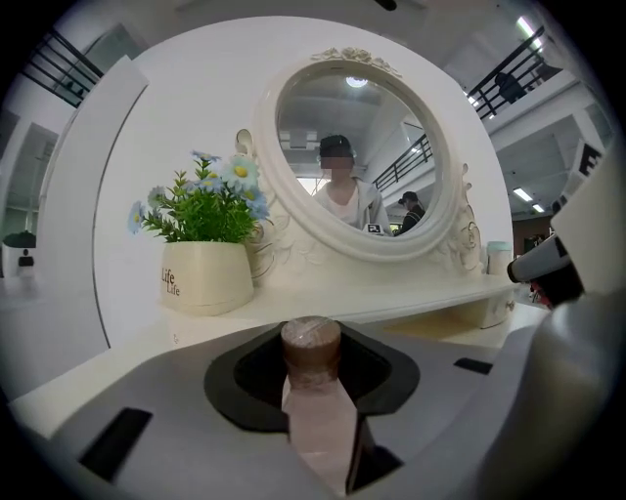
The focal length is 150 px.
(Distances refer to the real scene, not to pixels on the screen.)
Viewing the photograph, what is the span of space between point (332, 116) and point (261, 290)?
16.89 inches

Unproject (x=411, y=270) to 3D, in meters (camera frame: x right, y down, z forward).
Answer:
(0.206, 0.041, 0.273)

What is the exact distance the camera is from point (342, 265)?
26.4cm

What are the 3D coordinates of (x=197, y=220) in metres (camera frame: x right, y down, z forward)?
(-0.119, -0.031, 0.128)

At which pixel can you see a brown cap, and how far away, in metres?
[311,342], 0.073 metres

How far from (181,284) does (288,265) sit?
6.52 inches

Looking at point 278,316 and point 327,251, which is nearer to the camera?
point 278,316

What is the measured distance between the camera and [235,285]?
0.509 ft

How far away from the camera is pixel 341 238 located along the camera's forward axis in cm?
25.3

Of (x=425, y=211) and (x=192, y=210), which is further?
(x=425, y=211)

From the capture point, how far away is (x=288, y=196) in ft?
0.810

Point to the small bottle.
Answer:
(320, 411)

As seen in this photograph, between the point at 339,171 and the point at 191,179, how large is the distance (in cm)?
31.7

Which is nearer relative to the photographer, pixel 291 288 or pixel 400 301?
pixel 400 301

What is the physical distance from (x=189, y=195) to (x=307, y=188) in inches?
8.05

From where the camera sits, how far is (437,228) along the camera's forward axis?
270mm

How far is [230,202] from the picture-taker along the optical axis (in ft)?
0.428

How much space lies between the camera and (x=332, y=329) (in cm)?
8.2

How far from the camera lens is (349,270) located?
265 millimetres
